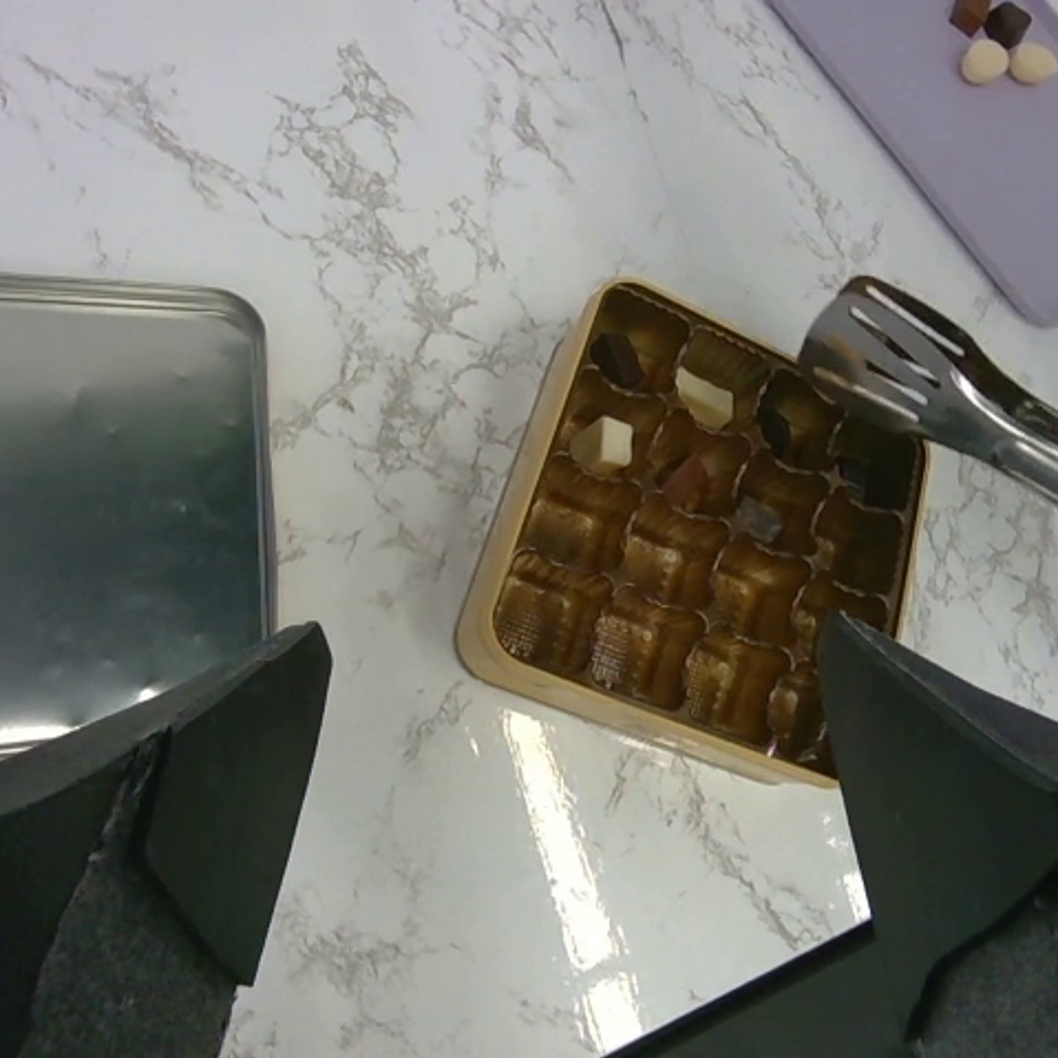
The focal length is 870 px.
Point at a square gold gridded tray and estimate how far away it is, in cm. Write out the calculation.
Location: (621, 608)
Opposite edges: (636, 734), (776, 352)
Apparent size = sqrt((776 - 636)**2 + (734 - 352)**2) = 407 px
Real size ~ 18.5 cm
Depth = focal length * real size / apparent size = 870 * 18.5 / 407 = 39.5 cm
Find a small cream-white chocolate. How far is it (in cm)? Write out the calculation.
Location: (601, 447)
Opposite edges: (570, 445), (630, 445)
Apparent size = 630 - 570 = 60 px
Real size ~ 2.6 cm
Depth = focal length * real size / apparent size = 870 * 2.6 / 60 = 37.7 cm
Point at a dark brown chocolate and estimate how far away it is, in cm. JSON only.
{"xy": [612, 352], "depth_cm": 39.1}
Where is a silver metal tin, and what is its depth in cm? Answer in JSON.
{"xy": [67, 540], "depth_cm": 32.9}
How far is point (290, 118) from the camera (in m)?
0.405
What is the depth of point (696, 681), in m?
0.382
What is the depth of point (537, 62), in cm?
46.2
